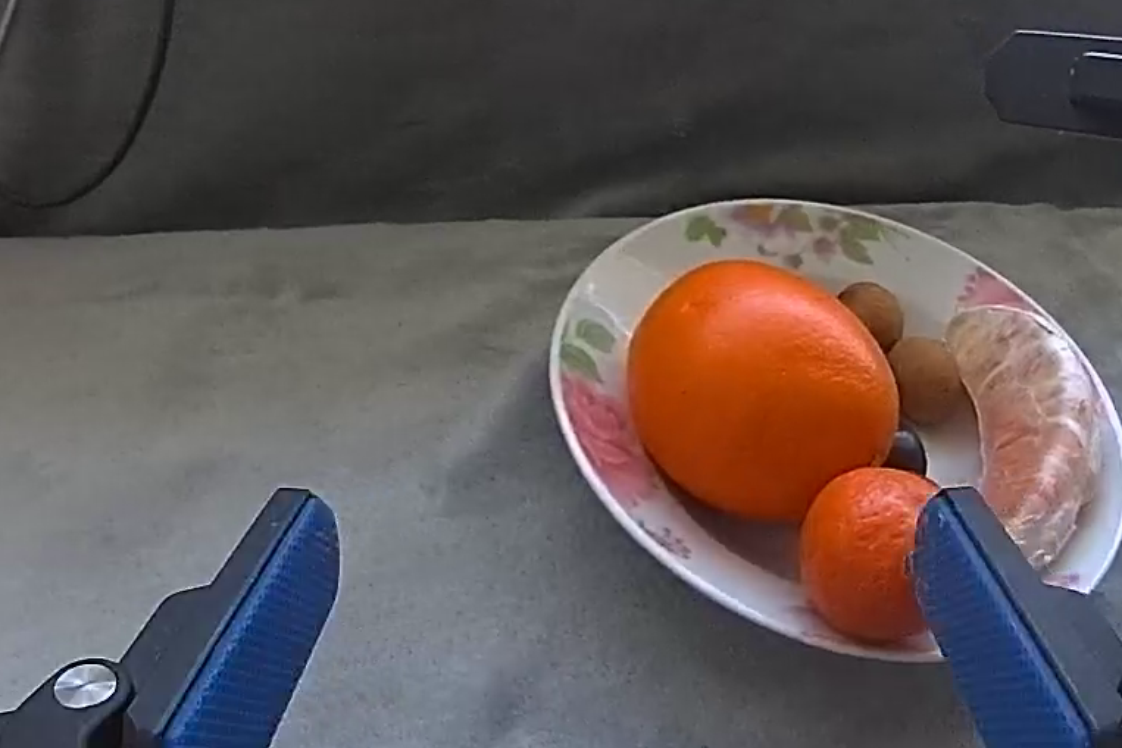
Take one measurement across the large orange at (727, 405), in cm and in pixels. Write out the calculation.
Actual size ≈ 6.2 cm
Opposite edges: (653, 459), (853, 316)
Apparent size = √((853 - 653)² + (459 - 316)²) = 246 px
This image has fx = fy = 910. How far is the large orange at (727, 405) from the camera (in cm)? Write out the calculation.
Depth = focal length · actual size / apparent size = 910 · 6.2 / 246 = 22.9 cm
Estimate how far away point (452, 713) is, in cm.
19.1
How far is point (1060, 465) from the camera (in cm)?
22.3
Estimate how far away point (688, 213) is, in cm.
30.9
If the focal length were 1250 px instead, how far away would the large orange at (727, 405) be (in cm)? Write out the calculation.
Depth = focal length · actual size / apparent size = 1250 · 6.2 / 246 = 31.5 cm
